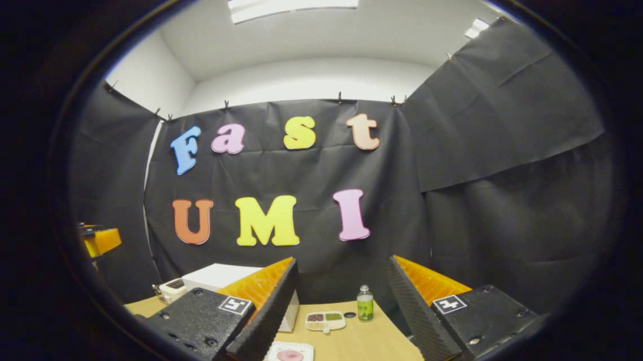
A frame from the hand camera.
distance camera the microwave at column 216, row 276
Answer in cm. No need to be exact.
about 55 centimeters
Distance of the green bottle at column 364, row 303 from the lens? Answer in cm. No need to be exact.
about 50 centimeters
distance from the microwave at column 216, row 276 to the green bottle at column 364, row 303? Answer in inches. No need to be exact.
about 23 inches
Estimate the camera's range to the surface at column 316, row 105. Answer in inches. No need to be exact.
about 45 inches
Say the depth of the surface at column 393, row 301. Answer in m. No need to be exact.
about 0.76 meters
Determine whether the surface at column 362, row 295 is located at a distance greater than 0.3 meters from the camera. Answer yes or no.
yes
